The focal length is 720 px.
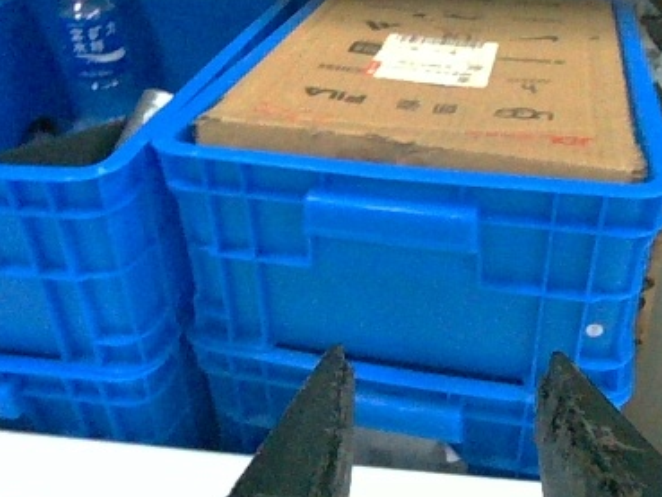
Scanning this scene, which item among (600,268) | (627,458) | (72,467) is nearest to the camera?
(627,458)

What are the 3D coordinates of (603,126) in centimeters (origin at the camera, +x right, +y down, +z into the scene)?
(18.1, -8.1, 46.5)

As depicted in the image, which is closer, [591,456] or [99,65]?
[591,456]

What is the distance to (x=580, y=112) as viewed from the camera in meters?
0.49

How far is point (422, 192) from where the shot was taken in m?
0.41

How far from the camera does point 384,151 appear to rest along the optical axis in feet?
1.45

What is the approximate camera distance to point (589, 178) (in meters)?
0.41

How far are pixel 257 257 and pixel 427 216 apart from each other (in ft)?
0.40

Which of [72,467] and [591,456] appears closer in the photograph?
[591,456]

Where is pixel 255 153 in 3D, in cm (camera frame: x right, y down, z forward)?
(-4.5, -5.7, 43.0)

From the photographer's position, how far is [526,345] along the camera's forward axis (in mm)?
456

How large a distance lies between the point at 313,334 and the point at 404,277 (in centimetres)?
8.5

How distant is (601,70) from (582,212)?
8.21 inches

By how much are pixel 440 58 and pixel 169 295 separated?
0.29 metres

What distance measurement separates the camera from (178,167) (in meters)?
0.45

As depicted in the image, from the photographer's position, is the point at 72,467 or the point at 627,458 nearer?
the point at 627,458

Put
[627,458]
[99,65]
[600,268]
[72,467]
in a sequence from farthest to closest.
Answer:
[99,65] > [72,467] > [600,268] > [627,458]

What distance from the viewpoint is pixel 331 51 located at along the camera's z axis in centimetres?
60.0

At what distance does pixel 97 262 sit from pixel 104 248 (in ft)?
0.04

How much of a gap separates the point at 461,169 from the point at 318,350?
0.542ft

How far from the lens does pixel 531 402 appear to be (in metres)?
0.46

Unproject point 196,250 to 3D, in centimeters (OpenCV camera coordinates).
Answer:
(-8.9, 0.1, 48.6)

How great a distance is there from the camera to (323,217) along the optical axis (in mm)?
424
